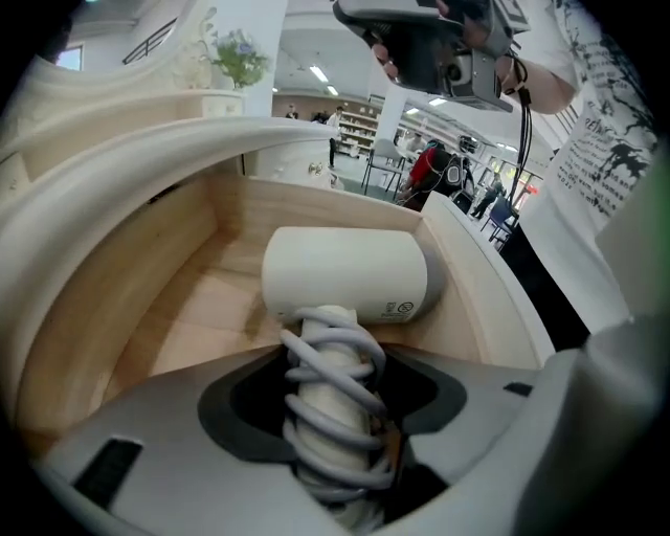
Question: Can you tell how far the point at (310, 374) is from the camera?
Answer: Approximately 6.6 cm

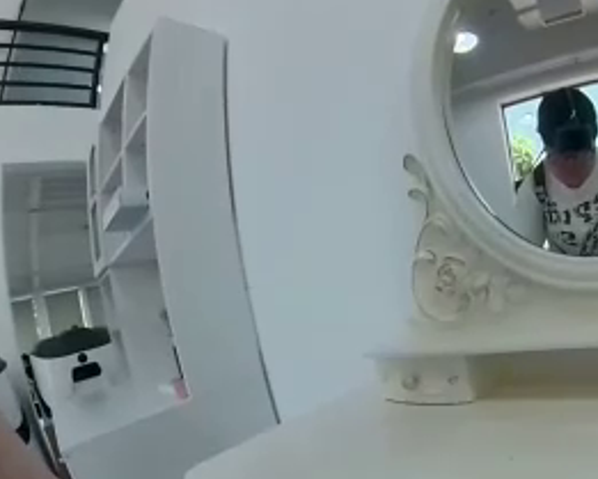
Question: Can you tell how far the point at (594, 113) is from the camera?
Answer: Approximately 40.2 cm

